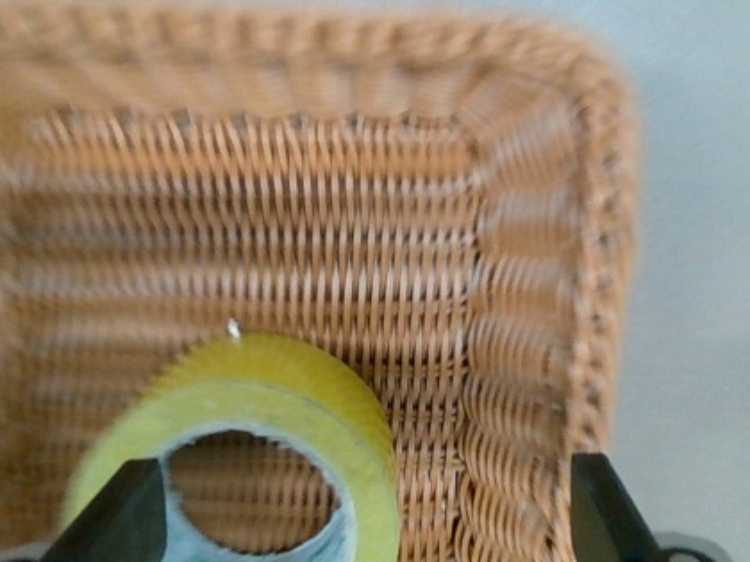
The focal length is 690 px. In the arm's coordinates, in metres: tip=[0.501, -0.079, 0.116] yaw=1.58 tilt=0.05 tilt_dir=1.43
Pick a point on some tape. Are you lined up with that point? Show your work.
Tape: pixel (304, 402)
Spot straight below the gripper: (369, 339)
Gap right in the image: about -0.021 m
Gap up in the image: about -0.006 m
Image right, in the arm's axes = (cos(yaw), sin(yaw)) = (cos(1.58), sin(1.58)) = (-0.009, 1.000)
Image up, in the arm's axes = (-sin(yaw), cos(yaw)) = (-1.000, -0.009)
Move = gap right * image right + gap up * image up = -0.021 * (-0.009, 1.000) + (-0.006) * (-1.000, -0.009) = (0.006, -0.021) m
Goal = tip + move = (0.501, -0.079) + (0.006, -0.021) = (0.507, -0.100) m
Length of the move = sqrt(0.006^2 + (-0.021)^2) = 0.022 m
Lined up (within 0.02 m)? 0.022 >= 0.02, so no
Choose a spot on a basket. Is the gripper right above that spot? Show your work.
Basket: pixel (597, 161)
Spot straight below the gripper: (369, 339)
Gap right in the image: about 0.067 m
Gap up in the image: about 0.070 m
Image right, in the arm's axes = (cos(yaw), sin(yaw)) = (cos(1.58), sin(1.58)) = (-0.009, 1.000)
Image up, in the arm's axes = (-sin(yaw), cos(yaw)) = (-1.000, -0.009)
Move = gap right * image right + gap up * image up = 0.067 * (-0.009, 1.000) + 0.070 * (-1.000, -0.009) = (-0.071, 0.066) m
Goal = tip + move = (0.501, -0.079) + (-0.071, 0.066) = (0.430, -0.013) m
Length of the move = sqrt((-0.071)^2 + 0.066^2) = 0.097 m
Lined up (within 0.02 m)? 0.097 >= 0.02, so no
